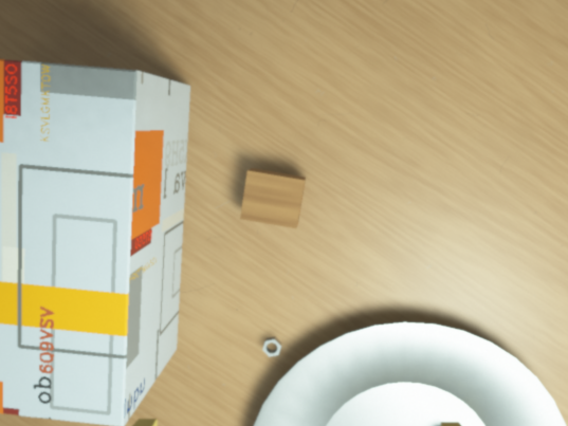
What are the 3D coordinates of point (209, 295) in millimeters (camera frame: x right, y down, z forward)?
(-43, 48, 306)

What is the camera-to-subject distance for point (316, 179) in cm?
28.9

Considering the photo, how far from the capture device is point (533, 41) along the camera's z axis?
0.874 ft

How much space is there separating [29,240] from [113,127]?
0.061 metres

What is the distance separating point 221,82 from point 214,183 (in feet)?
0.185

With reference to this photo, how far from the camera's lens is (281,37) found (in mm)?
277

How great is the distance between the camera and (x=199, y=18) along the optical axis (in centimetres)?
28.0

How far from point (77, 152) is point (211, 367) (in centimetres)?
15.9

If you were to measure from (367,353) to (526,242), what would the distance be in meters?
0.109

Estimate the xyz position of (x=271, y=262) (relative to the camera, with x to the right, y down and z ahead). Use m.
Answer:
(-0.007, 0.029, 0.299)

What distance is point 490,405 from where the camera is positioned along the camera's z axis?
0.294 m

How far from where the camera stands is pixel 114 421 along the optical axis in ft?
0.763

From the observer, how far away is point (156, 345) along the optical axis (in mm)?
270

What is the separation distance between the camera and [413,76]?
0.902 feet
